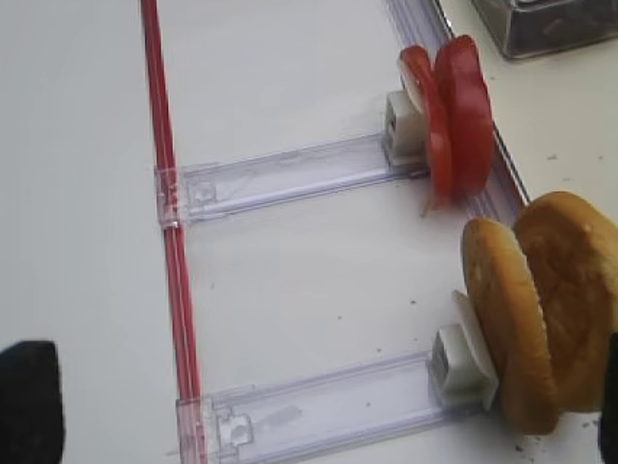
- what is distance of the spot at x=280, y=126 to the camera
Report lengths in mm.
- Somewhere near 427 mm.
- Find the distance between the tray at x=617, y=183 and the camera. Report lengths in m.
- Roughly 0.383 m from the viewpoint.
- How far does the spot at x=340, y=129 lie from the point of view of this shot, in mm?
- Estimated at 421 mm.
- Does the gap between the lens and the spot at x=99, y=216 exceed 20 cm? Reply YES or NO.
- YES
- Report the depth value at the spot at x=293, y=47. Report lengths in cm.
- It's about 46.2 cm away.
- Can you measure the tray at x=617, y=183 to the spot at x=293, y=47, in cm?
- I'd say 21.5 cm.
